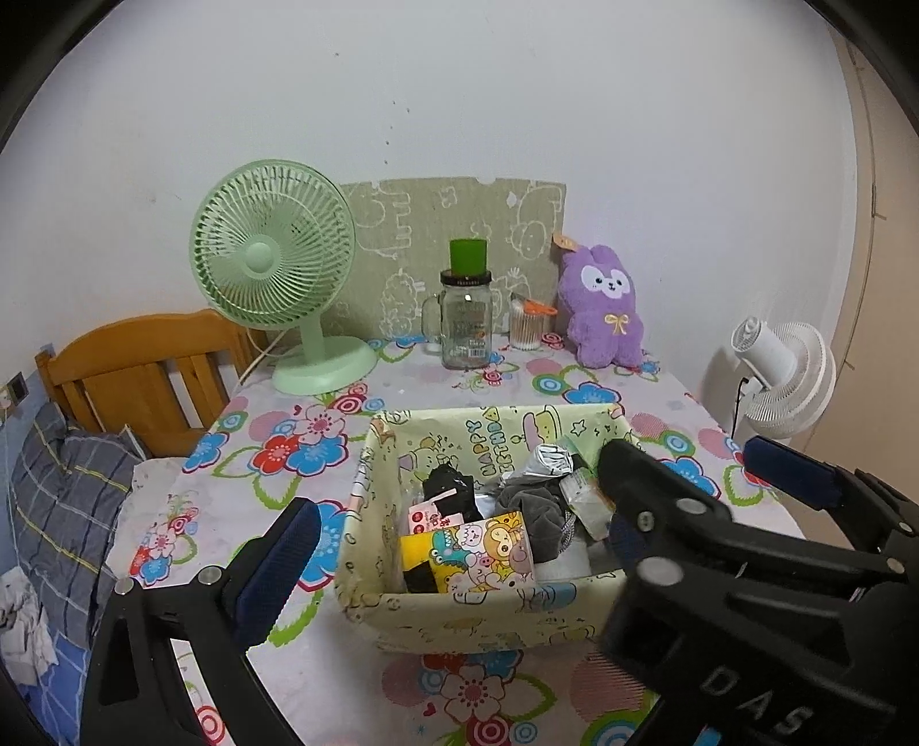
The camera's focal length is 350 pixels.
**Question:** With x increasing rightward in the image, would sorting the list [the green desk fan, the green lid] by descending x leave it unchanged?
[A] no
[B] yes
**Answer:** [A]

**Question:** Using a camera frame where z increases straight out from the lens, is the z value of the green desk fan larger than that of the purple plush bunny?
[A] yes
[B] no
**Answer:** [B]

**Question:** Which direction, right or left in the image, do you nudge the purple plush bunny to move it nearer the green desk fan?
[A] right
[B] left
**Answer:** [B]

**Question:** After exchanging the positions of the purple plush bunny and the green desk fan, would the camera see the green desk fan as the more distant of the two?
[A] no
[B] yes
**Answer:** [B]

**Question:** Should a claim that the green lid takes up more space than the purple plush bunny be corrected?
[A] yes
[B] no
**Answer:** [A]

